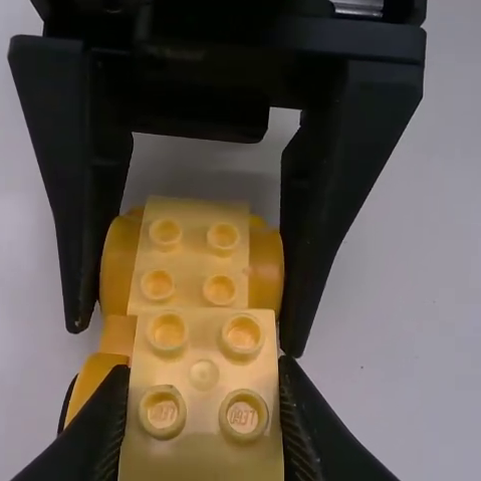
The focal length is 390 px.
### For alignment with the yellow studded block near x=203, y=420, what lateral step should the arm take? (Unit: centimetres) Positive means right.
0.2

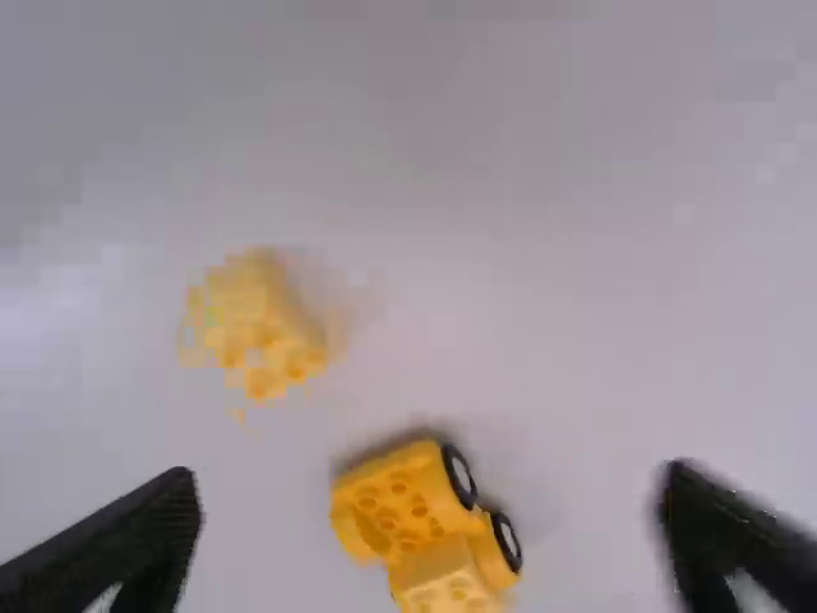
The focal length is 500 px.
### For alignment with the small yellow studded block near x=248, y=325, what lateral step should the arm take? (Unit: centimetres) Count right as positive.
-6.2

